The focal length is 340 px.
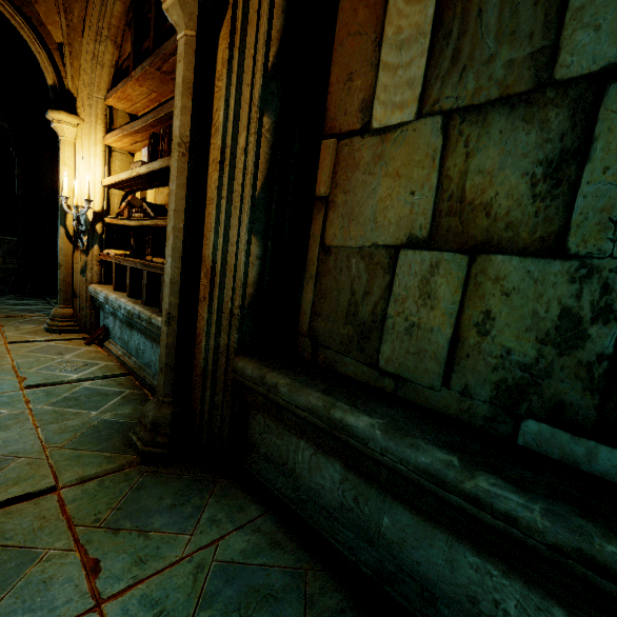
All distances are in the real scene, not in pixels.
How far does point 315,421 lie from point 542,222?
1483 mm

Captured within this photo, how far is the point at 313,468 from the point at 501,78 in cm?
234

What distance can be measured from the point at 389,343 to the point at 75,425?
2.61 m

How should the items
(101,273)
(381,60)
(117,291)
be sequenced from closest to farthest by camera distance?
(381,60), (117,291), (101,273)

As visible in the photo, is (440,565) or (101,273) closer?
(440,565)

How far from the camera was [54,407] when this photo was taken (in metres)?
3.04

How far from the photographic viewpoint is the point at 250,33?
221 cm

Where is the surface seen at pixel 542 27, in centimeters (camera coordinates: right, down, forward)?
(105, -126, 155)

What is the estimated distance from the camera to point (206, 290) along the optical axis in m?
2.38

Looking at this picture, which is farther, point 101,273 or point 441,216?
point 101,273

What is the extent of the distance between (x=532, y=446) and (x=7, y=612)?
93.6 inches

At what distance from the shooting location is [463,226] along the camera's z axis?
1.78 meters

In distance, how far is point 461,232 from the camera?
1.79m

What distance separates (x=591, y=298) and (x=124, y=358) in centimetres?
474

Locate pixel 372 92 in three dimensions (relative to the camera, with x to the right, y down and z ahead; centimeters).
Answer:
(41, -137, 219)

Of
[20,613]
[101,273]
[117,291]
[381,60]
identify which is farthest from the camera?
[101,273]

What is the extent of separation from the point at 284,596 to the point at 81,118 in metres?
6.22

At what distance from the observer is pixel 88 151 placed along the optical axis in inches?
199

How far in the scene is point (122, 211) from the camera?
494cm

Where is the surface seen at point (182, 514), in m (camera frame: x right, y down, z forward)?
(-0.76, 1.24, 1.99)

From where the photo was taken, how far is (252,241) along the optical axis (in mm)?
2373

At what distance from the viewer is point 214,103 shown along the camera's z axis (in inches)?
93.0

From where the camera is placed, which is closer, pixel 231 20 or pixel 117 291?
pixel 231 20
